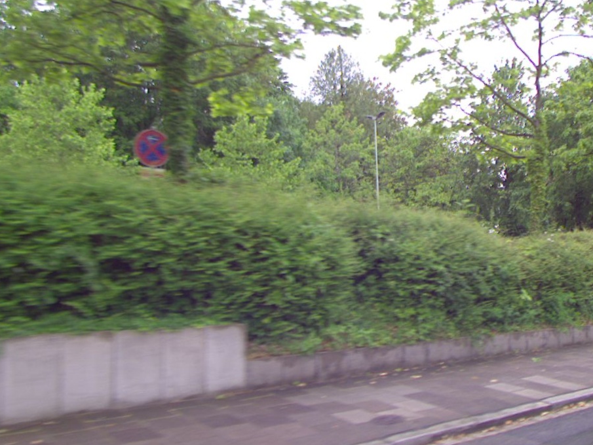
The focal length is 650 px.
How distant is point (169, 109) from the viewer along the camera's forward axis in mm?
8815

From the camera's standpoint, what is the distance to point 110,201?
21.9 ft

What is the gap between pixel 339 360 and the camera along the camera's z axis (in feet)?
26.4

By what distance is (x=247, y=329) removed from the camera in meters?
7.36

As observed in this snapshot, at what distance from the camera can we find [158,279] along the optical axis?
7.29m

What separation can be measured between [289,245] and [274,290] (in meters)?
0.56

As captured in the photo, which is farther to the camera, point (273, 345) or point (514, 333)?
point (514, 333)

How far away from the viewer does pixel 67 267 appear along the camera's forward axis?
21.7 feet

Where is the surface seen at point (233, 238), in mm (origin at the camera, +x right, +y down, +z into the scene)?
(-713, 178, 7660)

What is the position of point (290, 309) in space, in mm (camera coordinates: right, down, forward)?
(-59, 1037, 8033)

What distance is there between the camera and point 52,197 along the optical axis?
640cm

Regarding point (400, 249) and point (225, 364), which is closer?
point (225, 364)

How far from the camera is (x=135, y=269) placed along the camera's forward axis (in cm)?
675

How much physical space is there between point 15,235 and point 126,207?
105 centimetres

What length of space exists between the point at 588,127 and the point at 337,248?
490 inches

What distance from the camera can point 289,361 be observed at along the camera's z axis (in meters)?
7.63

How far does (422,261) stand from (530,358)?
86.7 inches

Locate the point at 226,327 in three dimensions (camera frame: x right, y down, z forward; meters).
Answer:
(-0.75, 1.11, 7.16)

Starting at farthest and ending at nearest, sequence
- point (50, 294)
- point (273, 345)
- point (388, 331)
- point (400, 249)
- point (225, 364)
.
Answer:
1. point (400, 249)
2. point (388, 331)
3. point (273, 345)
4. point (225, 364)
5. point (50, 294)

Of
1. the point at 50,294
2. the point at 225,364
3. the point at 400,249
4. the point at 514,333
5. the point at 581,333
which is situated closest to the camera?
the point at 50,294

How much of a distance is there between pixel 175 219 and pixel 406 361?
12.4 ft

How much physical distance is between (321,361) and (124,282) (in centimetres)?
252

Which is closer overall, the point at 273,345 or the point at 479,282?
the point at 273,345
